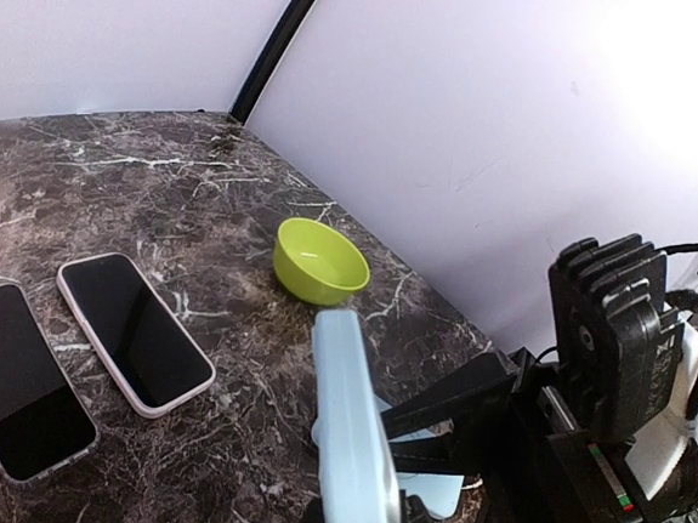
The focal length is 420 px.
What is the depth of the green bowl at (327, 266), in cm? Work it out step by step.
Physical size ~ 10.8 cm
Edges: (275, 247), (366, 283)
Size in the image = sqrt((366 - 275)**2 + (283 - 247)**2) = 98 px
Distance = focal length * physical size / size in the image = 420 * 10.8 / 98 = 46.3 cm
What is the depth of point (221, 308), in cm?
37.7
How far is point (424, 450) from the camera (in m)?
0.183
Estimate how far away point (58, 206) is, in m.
0.336
